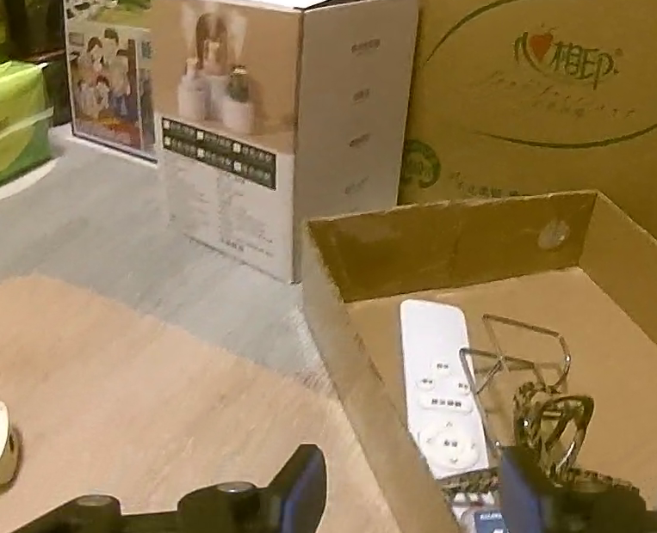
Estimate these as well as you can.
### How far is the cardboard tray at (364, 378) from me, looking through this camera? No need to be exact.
About 28 cm.

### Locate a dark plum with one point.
Can't see any dark plum.

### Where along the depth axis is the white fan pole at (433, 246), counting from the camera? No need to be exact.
No white fan pole in view.

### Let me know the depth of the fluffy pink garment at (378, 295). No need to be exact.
Can't see any fluffy pink garment.

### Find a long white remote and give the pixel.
(439, 394)

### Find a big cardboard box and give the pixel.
(623, 41)

